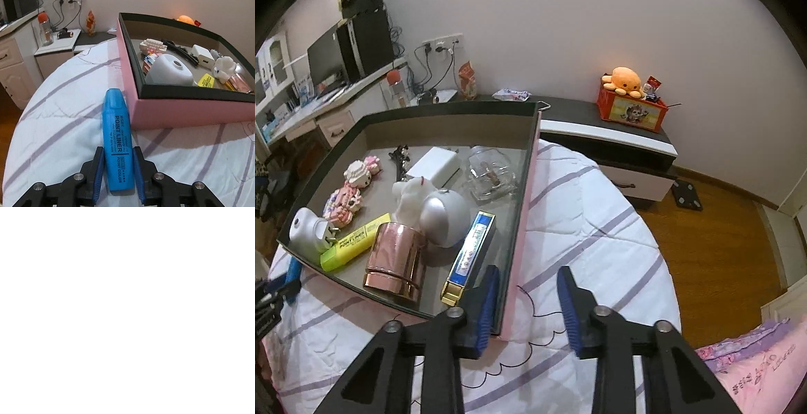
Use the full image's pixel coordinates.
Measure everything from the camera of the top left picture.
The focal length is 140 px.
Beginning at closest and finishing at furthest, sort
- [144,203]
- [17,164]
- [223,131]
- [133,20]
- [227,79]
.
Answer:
[144,203]
[17,164]
[223,131]
[227,79]
[133,20]

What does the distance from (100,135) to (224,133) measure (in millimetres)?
158

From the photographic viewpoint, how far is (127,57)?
5.22 inches

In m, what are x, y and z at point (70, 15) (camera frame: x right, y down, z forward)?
(-0.460, -0.763, 0.889)

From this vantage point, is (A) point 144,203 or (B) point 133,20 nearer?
(A) point 144,203

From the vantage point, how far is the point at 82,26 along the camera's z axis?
1008 millimetres

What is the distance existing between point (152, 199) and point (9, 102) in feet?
4.99

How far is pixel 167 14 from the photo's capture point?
99.6 cm

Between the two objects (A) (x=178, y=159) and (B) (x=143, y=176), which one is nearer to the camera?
(B) (x=143, y=176)

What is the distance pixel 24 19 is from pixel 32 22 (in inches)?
4.35

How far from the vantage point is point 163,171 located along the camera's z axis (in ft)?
0.35

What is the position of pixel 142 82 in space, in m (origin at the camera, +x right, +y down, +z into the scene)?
(0.011, -0.015, 0.095)

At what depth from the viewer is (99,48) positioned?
236 millimetres

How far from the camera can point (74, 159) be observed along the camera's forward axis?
4.16 inches

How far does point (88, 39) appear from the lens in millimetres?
948

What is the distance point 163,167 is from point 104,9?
1193 millimetres

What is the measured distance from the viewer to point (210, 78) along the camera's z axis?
189mm
